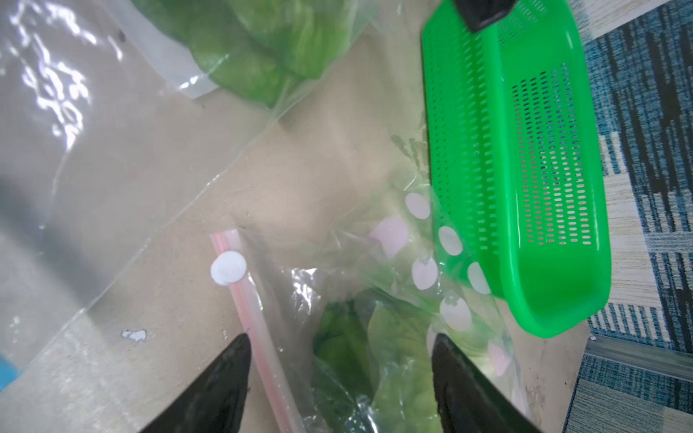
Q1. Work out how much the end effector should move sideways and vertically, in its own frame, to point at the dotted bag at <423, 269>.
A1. It's 0.061 metres right and 0.031 metres down.

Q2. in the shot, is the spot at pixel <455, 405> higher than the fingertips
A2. No.

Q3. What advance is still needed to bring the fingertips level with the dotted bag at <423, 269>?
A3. About 0.088 metres.

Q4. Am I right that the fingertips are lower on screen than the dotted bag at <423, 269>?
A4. Yes.

